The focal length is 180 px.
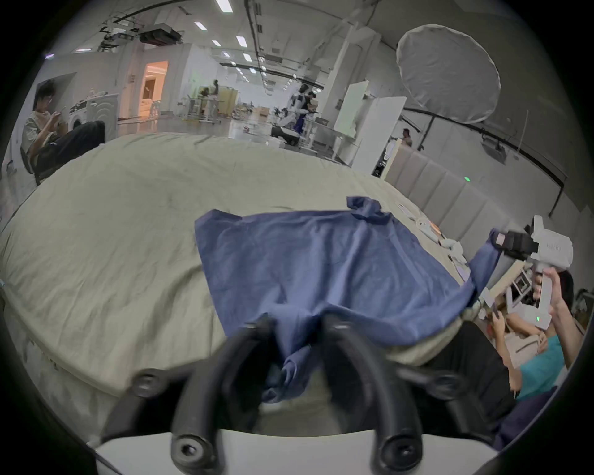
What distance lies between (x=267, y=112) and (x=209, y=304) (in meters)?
7.166

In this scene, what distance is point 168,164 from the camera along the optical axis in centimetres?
41.8

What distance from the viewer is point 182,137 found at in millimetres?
684

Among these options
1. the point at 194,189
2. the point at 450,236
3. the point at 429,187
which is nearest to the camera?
the point at 194,189

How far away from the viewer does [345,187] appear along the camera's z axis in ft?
2.368

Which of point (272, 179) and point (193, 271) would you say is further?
point (272, 179)

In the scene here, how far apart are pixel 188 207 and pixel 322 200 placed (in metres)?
0.375

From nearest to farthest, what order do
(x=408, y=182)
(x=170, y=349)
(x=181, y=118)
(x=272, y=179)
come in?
1. (x=170, y=349)
2. (x=272, y=179)
3. (x=408, y=182)
4. (x=181, y=118)

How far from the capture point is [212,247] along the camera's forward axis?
0.804 ft

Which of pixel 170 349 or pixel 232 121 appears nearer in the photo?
pixel 170 349

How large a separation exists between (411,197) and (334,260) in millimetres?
1045

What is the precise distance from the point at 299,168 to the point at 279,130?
363.9cm

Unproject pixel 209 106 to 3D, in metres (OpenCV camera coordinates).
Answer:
(-2.807, -4.198, 4.134)

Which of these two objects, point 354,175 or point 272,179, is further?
point 354,175

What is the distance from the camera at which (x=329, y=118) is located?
485.4 cm

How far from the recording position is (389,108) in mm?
2284

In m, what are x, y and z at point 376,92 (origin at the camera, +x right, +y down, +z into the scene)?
(2.938, -5.384, 4.593)

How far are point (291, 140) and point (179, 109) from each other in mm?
4444

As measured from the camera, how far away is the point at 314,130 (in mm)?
4441

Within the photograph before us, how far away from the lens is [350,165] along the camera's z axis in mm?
3600

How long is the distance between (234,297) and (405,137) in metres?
5.451

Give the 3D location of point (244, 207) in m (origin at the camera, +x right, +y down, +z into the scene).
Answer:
(-0.114, -0.068, 0.366)

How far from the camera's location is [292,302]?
220mm
